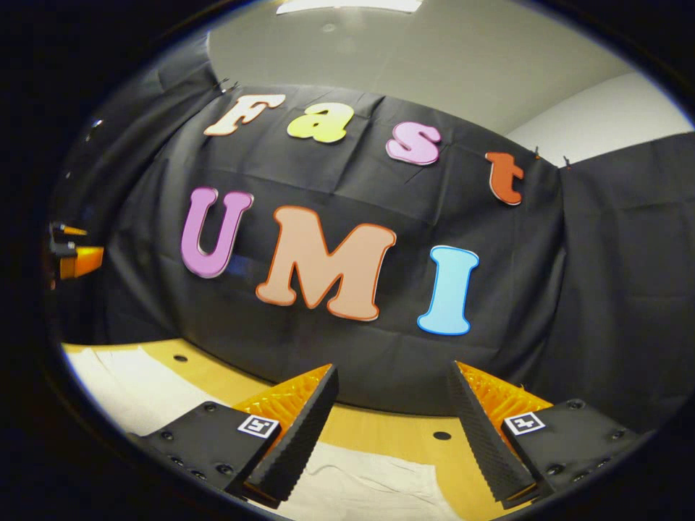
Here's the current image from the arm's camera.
- the surface at (x=215, y=373) range from camera (centimetres): 59
- the surface at (x=400, y=425)-to-surface at (x=555, y=203) depth gap (centimetres): 17
- the table @ (x=394, y=435) z-depth (centimetres): 49
- the surface at (x=506, y=342) observed depth (centimetres): 62
- farther target (the surface at (x=415, y=99), the surface at (x=384, y=346)): surface at (x=415, y=99)
